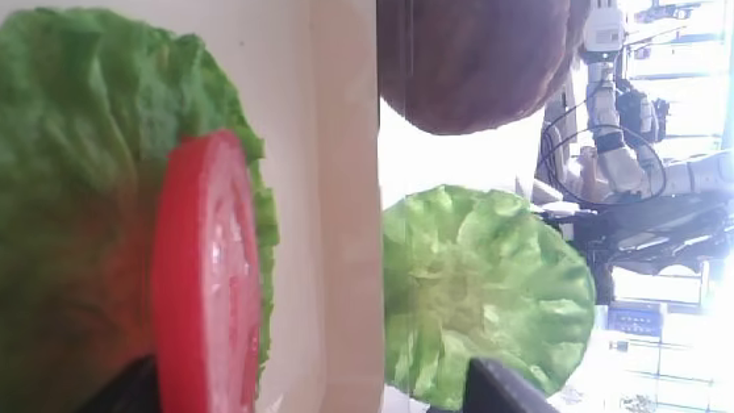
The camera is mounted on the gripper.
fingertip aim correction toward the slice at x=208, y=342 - 1.7 cm left, then 1.9 cm up
